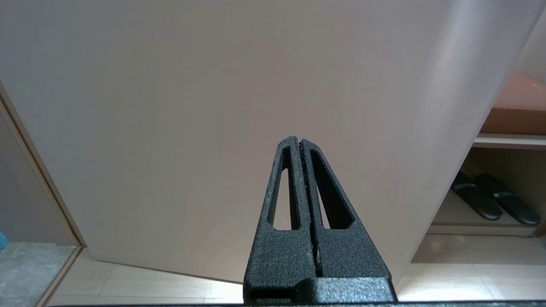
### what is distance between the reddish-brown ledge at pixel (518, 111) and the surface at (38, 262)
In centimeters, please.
154.8 centimeters

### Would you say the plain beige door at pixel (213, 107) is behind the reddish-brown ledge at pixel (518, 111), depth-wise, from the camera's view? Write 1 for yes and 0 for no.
0

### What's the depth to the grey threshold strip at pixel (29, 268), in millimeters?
865 millimeters

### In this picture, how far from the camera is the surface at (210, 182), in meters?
0.661 meters

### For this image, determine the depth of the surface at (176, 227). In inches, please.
30.2 inches

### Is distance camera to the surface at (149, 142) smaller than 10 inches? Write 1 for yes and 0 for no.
0

